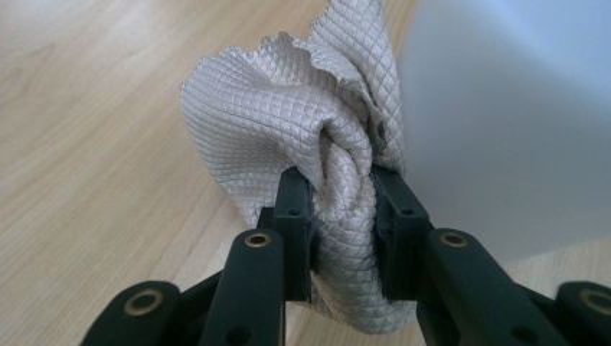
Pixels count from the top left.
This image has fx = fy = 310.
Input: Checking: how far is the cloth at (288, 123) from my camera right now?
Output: 8.7 cm
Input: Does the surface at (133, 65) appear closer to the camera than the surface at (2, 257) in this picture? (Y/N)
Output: N
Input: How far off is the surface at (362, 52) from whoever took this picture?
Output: 9.0 cm
